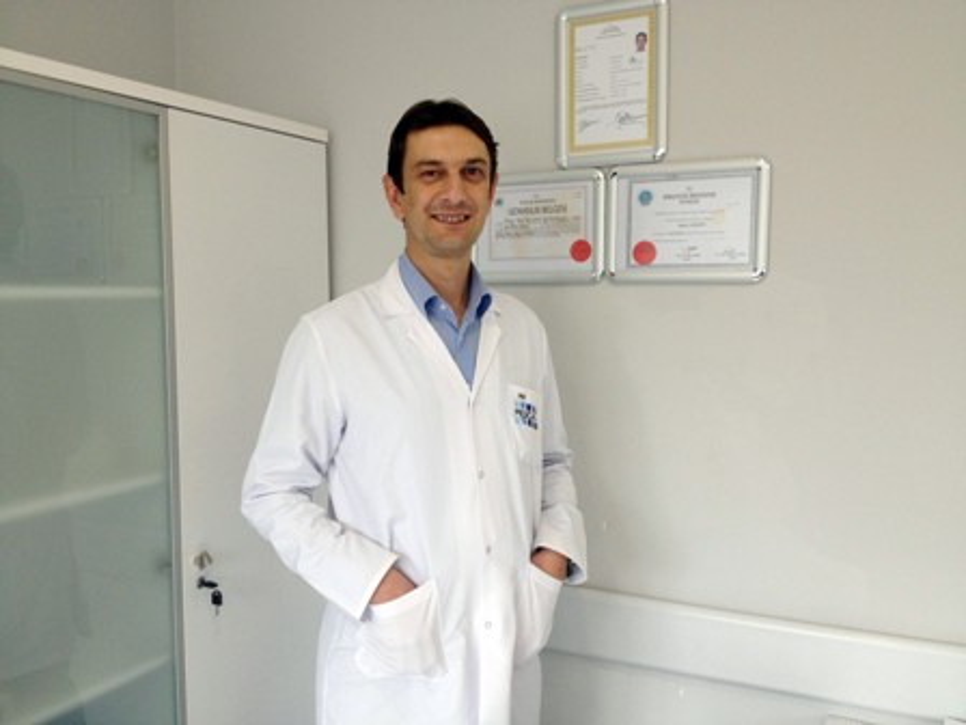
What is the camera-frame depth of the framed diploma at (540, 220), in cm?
214.3
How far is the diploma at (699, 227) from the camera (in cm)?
198.8
